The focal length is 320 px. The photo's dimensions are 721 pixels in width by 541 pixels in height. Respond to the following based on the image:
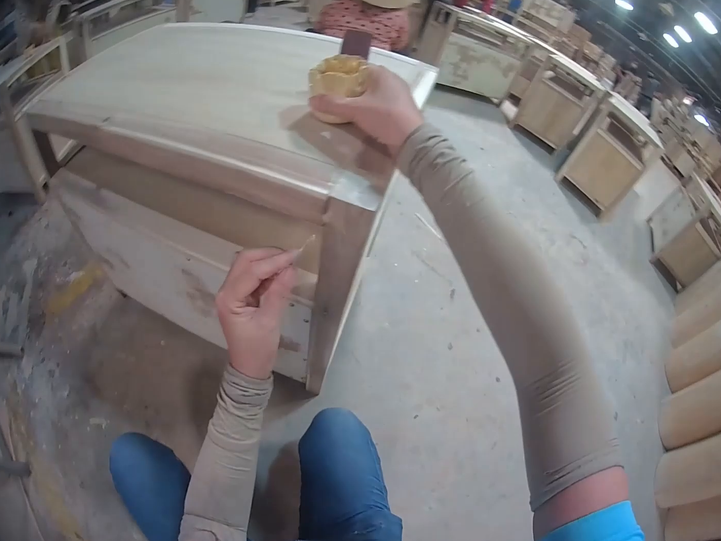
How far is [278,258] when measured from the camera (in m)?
0.257

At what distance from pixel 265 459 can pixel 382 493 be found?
365 millimetres

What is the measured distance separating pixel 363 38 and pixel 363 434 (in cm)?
64.8

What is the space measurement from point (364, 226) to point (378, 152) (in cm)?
8.4

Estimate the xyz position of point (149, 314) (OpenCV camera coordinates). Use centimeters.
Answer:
(-71.4, 14.4, 87.9)

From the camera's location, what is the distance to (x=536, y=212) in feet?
4.877

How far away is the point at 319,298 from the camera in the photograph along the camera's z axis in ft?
1.229

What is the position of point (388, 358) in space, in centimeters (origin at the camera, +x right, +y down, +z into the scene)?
(8.4, 27.3, 94.9)

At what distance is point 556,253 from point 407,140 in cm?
142.4

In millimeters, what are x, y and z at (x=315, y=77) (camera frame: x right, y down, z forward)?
(-50, -191, 270)

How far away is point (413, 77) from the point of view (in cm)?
44.3

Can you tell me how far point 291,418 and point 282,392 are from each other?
8.7cm

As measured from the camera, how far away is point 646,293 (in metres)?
1.398

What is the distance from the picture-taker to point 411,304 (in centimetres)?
107.4

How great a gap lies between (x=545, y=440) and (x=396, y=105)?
0.960 feet

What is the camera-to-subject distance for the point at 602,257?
1489 millimetres

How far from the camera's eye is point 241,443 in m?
0.272

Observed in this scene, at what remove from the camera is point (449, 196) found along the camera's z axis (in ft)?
0.762
